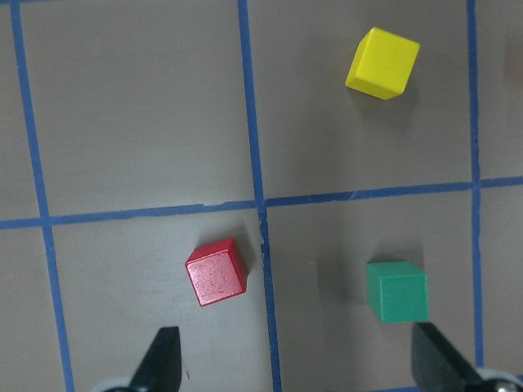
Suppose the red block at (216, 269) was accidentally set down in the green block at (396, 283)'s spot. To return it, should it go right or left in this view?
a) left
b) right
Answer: a)
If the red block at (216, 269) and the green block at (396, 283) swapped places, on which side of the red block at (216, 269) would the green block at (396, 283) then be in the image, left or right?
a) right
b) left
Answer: b)
